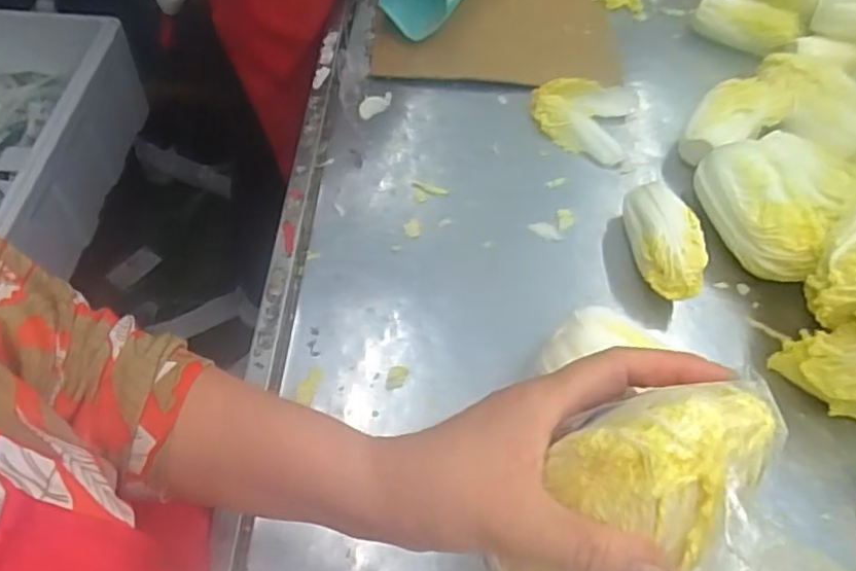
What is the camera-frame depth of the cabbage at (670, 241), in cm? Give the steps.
Edges: (648, 182), (685, 300)
Real span parallel to the image plane: about 10.6 cm
Apparent span = sqrt((685 - 648)^2 + (300 - 182)^2) = 124 px
Focal length: about 660 px
Distance = focal length * real span / apparent span = 660 * 10.6 / 124 = 56.4 cm
